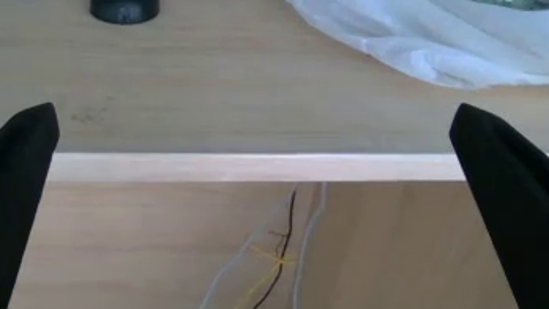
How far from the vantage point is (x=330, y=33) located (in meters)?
0.355

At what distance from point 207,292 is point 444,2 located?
2.752ft

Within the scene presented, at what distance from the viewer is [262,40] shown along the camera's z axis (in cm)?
35.6

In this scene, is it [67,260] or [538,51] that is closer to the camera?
[538,51]

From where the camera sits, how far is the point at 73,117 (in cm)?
25.3

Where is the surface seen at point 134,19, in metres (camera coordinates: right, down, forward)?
(-0.099, -0.095, 0.351)

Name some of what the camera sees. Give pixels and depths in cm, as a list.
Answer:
- bag (458, 5): 31.7 cm

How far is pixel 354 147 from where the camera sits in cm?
26.5

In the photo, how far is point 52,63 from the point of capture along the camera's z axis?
0.964 feet

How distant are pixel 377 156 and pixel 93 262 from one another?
0.805 meters

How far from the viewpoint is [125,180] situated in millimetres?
236

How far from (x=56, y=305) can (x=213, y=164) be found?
35.97 inches

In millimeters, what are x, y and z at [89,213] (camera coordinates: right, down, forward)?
(-322, 104, 860)

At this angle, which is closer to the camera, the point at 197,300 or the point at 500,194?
the point at 500,194

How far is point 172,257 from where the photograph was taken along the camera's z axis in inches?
37.66

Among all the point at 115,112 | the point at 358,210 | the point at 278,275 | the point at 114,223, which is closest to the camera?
the point at 115,112

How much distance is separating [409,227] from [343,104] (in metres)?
0.340

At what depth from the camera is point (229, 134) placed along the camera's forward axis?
0.849ft
